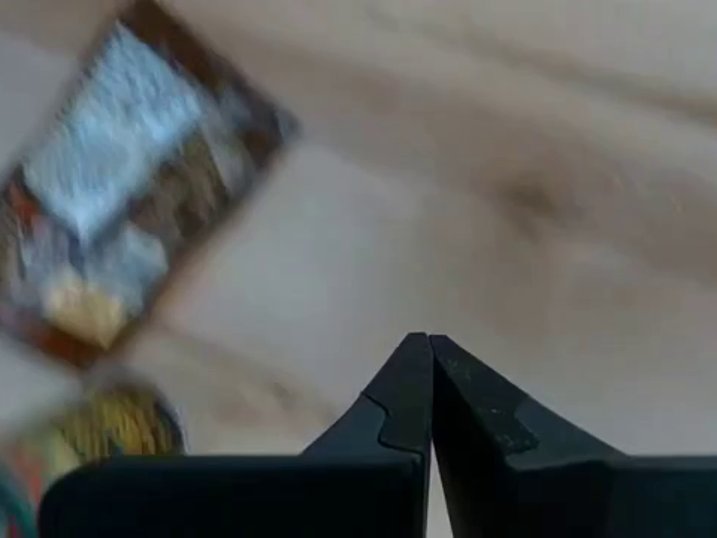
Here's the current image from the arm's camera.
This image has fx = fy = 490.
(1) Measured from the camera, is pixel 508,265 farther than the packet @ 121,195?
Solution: Nope
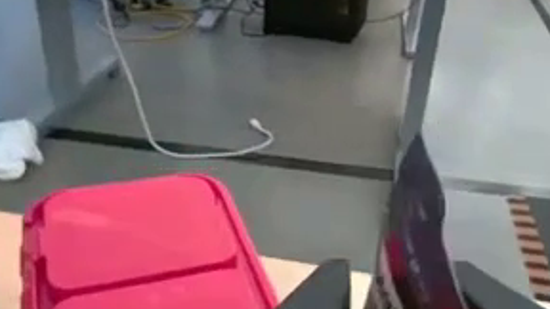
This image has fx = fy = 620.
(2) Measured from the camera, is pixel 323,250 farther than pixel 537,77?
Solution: Nope
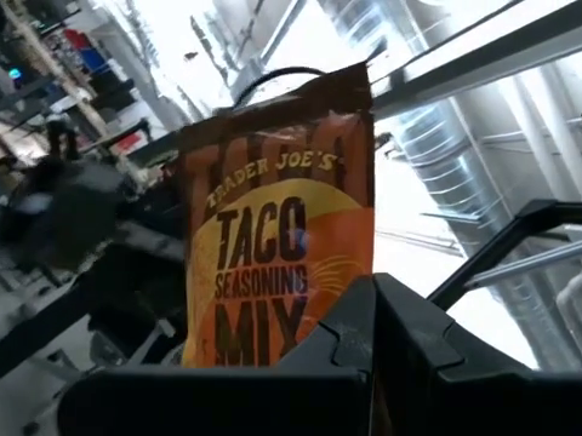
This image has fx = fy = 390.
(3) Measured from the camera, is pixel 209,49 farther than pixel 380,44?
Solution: Yep
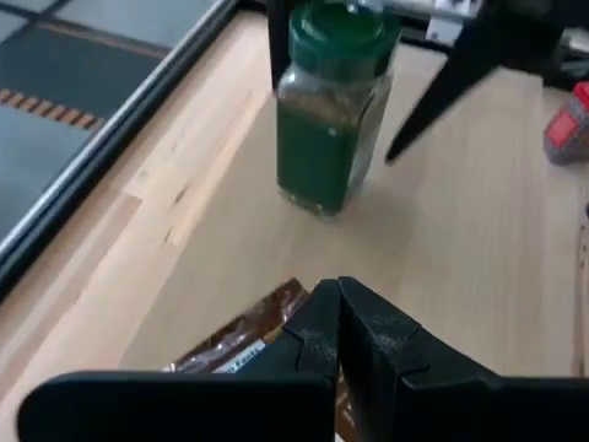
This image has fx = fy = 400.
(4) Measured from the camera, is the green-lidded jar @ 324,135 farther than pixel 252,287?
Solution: Nope
